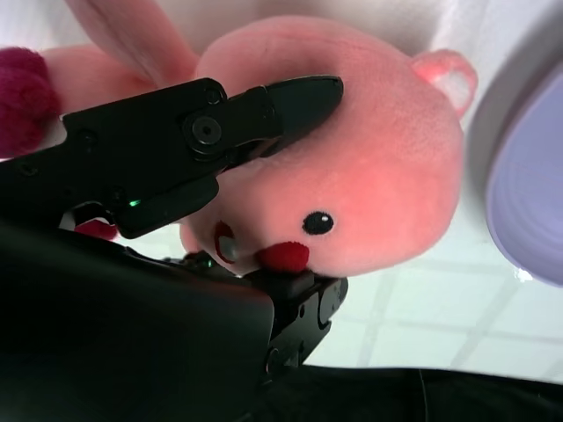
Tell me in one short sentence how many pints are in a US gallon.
There are 8 US pints in a US gallon.
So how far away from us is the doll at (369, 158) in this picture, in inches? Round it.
4 inches
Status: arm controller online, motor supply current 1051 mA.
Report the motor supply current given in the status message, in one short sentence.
The motor supply current is 1051 mA.
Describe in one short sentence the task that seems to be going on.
The gripper seems to be grasping or reaching around a pink plush toy.
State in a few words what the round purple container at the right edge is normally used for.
Holding food or small items.
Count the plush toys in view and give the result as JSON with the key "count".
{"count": 1}
